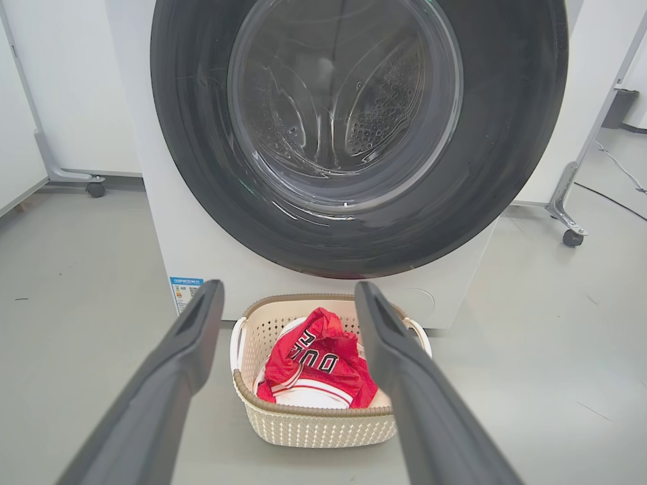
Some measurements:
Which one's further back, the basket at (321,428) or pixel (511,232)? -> pixel (511,232)
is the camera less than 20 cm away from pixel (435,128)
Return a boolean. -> False
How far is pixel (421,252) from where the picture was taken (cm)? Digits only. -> 47.3
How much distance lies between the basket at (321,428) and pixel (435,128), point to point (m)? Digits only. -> 0.419
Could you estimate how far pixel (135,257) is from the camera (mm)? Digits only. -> 848
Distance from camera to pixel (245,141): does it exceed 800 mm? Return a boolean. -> False
